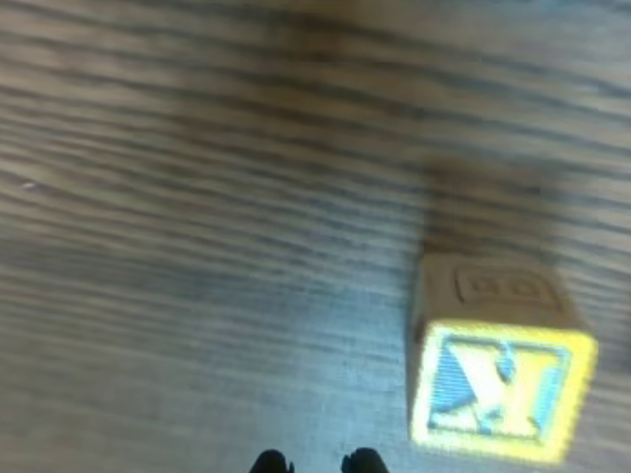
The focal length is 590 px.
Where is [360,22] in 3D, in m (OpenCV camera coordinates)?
(0.009, -0.041, 0.116)

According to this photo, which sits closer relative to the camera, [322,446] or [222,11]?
[222,11]

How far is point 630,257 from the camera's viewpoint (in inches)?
4.97

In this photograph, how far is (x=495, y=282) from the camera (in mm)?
121

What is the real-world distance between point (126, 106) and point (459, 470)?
4.82 inches

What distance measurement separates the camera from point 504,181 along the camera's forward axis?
0.406 ft

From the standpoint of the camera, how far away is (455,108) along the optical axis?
119 mm

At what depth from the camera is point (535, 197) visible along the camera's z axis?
124 millimetres

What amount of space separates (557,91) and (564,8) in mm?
15

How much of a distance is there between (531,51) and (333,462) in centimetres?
11.2

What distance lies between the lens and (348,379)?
0.483 feet

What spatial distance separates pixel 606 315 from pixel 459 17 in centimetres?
7.3

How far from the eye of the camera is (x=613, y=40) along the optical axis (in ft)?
0.366

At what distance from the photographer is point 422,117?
121mm

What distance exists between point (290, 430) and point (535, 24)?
0.112 meters

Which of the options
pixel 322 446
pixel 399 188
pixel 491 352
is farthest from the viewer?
pixel 322 446

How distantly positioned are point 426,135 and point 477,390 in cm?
5.1

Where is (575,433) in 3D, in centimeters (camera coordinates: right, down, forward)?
(6.5, 5.0, 14.5)

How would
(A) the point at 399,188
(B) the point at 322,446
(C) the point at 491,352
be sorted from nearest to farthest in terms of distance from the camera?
(C) the point at 491,352
(A) the point at 399,188
(B) the point at 322,446

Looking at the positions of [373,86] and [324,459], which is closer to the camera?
[373,86]

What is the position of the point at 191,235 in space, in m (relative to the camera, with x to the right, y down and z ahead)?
(-0.029, 0.000, 0.137)

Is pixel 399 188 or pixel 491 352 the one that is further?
pixel 399 188

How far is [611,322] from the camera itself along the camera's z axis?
13.3cm
